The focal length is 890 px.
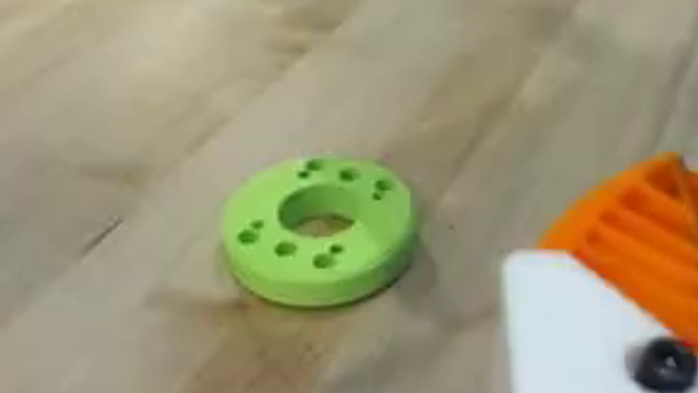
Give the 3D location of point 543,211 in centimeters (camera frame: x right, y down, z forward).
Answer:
(9.6, 0.7, 43.4)

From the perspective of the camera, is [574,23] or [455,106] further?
[574,23]

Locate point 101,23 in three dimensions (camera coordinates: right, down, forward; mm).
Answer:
(-163, -116, 613)

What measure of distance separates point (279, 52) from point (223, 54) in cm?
3.5

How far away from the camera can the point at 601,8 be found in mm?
595

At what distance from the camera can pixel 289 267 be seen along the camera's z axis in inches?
15.24

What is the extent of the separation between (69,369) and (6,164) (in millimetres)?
158

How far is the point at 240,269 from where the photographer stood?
396 mm

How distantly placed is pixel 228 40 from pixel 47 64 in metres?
0.109

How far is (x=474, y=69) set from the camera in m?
0.540

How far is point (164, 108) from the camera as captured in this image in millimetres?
528

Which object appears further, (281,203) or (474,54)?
(474,54)

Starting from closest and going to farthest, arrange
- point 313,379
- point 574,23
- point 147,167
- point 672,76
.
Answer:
point 313,379, point 147,167, point 672,76, point 574,23

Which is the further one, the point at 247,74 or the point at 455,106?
the point at 247,74

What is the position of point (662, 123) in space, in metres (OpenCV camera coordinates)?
(0.178, -0.041, 0.485)

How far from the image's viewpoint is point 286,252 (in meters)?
0.401

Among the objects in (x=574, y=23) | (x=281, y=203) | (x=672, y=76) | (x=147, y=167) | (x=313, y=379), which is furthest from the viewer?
(x=574, y=23)

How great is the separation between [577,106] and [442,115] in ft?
0.259

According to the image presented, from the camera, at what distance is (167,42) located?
0.588 m

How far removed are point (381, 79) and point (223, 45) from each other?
0.112 metres

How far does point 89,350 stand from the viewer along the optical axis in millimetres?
387

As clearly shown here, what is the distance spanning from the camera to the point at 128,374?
0.375 m

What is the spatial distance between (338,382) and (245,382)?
3.7 cm
